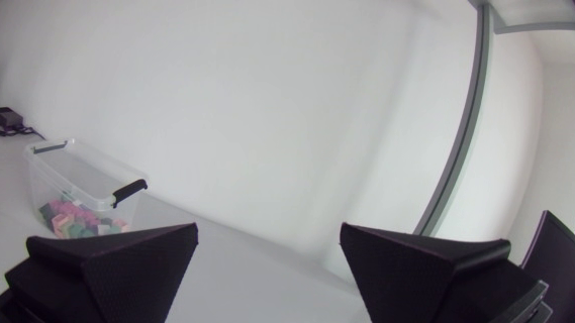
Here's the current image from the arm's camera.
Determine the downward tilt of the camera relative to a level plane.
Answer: Roughly 8°.
